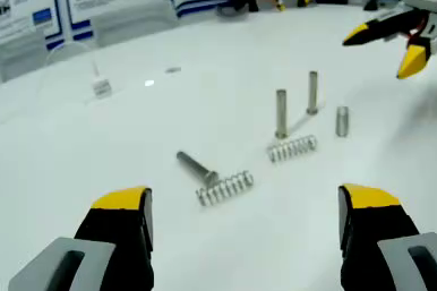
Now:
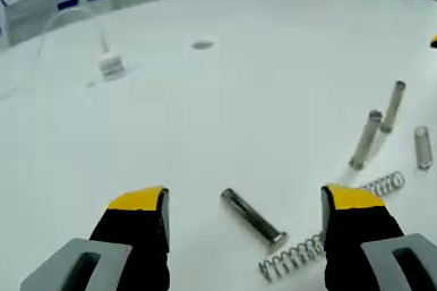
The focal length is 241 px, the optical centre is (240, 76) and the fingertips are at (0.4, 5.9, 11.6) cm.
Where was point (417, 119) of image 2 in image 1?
[344, 103]
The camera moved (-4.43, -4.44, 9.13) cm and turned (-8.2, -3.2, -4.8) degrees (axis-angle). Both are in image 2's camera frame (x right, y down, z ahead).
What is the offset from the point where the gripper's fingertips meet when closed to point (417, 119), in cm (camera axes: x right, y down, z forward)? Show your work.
Same point in image 1: (344, 103)
Lens distortion: too large to triangulate
Depth by eye ≈ 22.9 cm
Right of the camera ≈ 21.1 cm
Down from the camera ≈ 5.2 cm
Offset = (right, down, depth) − fingertips = (21.1, 5.2, 22.9) − (0.4, 5.9, 11.6) = (20.7, -0.7, 11.3) cm
If I closed now, would that point be between the fingertips? no
